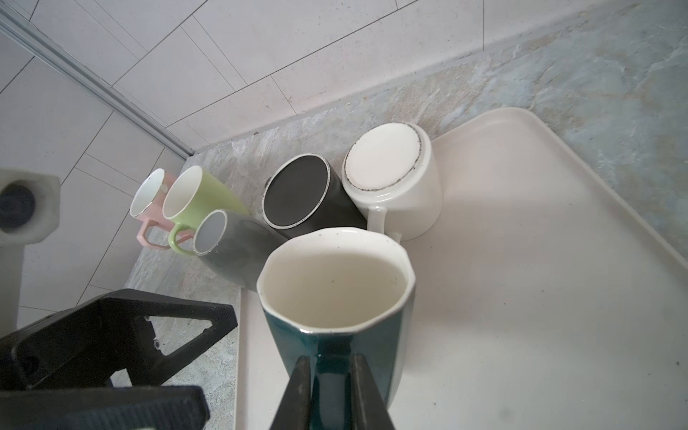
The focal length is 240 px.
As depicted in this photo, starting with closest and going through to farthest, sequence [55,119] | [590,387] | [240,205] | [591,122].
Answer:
[590,387]
[591,122]
[240,205]
[55,119]

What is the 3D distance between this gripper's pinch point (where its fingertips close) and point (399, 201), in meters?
0.14

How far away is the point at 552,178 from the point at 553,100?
91mm

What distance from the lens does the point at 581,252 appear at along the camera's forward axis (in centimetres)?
18.3

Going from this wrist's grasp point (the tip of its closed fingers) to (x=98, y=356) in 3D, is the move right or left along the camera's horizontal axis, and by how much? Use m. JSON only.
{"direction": "left", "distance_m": 0.137}

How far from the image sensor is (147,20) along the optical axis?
1.333 ft

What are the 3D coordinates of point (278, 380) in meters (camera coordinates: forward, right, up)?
(0.264, -0.058, -0.152)

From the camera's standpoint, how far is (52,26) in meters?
0.45

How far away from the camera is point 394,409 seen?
201 millimetres

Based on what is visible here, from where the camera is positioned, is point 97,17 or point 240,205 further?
point 97,17

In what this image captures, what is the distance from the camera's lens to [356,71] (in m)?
0.41

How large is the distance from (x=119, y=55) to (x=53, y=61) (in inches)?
5.70

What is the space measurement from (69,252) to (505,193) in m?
0.79

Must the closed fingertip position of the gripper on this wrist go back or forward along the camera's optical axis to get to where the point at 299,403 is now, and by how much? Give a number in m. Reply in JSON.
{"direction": "back", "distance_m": 0.032}

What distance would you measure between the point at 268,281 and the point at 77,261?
2.152 feet

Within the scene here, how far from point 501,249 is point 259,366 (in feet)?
0.91

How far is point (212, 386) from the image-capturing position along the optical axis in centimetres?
30.8

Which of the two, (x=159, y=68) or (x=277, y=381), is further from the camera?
(x=159, y=68)

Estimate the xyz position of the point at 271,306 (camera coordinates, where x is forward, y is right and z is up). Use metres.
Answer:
(0.125, -0.031, -0.036)

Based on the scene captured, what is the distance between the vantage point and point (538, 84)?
25.8 centimetres

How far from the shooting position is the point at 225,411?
28.3 cm

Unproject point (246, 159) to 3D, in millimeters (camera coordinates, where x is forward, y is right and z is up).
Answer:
(503, -177, 142)

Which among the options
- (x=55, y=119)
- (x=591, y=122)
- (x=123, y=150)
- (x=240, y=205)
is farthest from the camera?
(x=123, y=150)

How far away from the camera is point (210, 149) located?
2.016 ft

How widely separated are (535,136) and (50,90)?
84.4 centimetres

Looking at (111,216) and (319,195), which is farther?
(111,216)

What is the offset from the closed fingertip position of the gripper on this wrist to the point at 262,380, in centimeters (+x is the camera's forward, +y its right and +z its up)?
(17.9, -7.7, -10.7)
